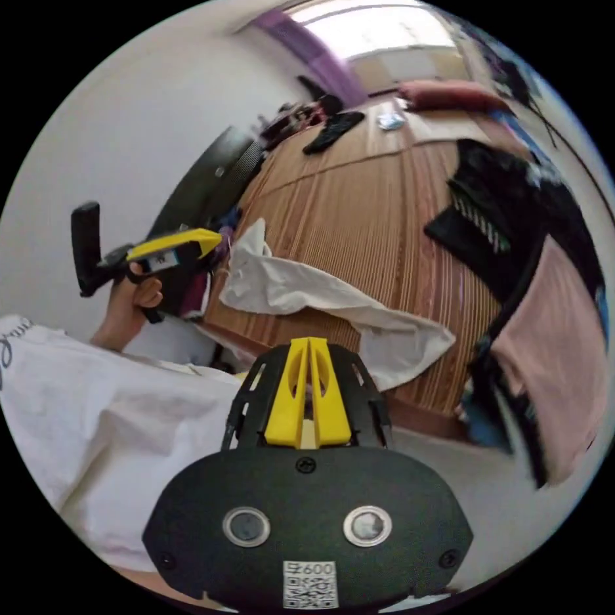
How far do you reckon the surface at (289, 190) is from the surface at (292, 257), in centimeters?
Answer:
~56.8 centimeters
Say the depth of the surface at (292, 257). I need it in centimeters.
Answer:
~82.8 centimeters
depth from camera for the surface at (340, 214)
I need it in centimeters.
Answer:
~73.3 centimeters
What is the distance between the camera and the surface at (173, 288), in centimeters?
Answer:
~136.4 centimeters
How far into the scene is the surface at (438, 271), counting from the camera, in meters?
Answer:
~0.433 meters
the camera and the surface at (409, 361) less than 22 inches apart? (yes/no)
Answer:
yes
